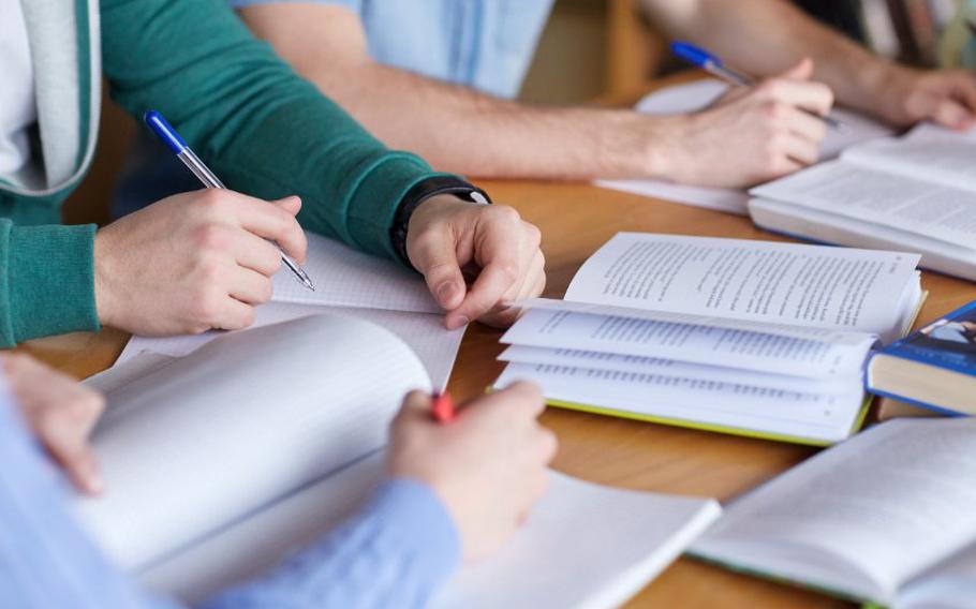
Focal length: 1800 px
Determine the distance from the black wristwatch located at (423, 196) to the blue ballpoint pen located at (205, 175). [inches] Answer: I get 5 inches.
What is the depth value of the blue ballpoint pen located at (205, 175) (inches)? Answer: The blue ballpoint pen located at (205, 175) sits about 41 inches away.
I'm trying to figure out if the black wristwatch or the open book located at (719, 332) is closer to the camera. Which? Answer: The open book, I think.
